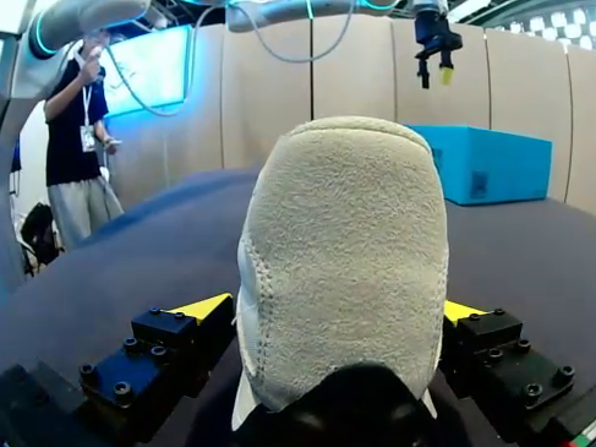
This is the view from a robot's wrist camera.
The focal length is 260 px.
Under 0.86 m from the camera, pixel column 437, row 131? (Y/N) Y
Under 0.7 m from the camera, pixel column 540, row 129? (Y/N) N
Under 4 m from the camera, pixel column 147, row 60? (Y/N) Y
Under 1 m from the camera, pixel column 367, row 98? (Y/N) N
